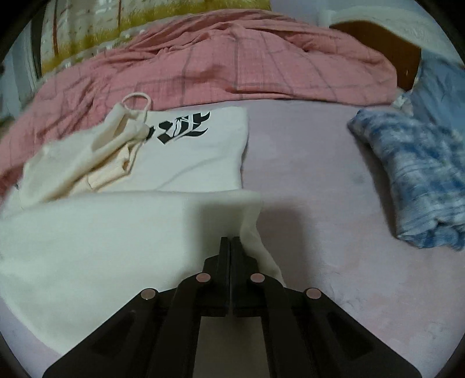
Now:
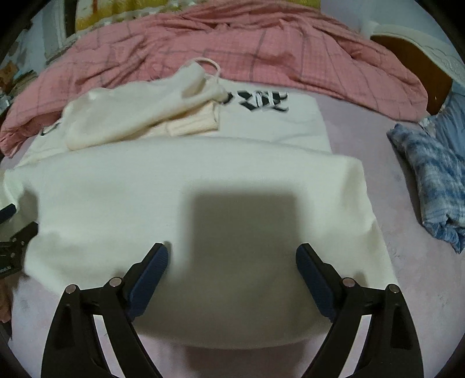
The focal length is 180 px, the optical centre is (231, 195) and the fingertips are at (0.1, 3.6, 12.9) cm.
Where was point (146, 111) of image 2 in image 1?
[68, 169]
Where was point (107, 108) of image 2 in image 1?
[47, 167]
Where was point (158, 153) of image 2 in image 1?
[66, 214]
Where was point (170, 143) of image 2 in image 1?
[72, 204]
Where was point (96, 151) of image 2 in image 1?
[31, 214]
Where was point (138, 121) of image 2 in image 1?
[62, 179]
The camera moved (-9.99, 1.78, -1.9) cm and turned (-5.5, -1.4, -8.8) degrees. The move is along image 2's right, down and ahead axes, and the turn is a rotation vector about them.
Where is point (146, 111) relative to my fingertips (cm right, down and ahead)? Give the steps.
Match in image 1: (68, 169)
Lens distortion: too large to triangulate
Depth ≈ 17.3 cm
Right of the camera ≈ -9.9 cm
Down from the camera ≈ -9.8 cm
From the fingertips = (right, down, depth) − fingertips = (-9.9, -9.8, 17.3) − (0.1, 3.6, 12.9) = (-10.0, -13.4, 4.4) cm
Would the fingertips close on that exact spot? no
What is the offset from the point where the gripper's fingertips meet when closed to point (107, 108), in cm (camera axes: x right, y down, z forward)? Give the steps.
Match in image 1: (47, 167)
Lens distortion: too large to triangulate
Depth ≈ 16.6 cm
Right of the camera ≈ -15.7 cm
Down from the camera ≈ -11.1 cm
From the fingertips = (right, down, depth) − fingertips = (-15.7, -11.1, 16.6) − (0.1, 3.6, 12.9) = (-15.8, -14.7, 3.7) cm
Would the fingertips close on that exact spot? no
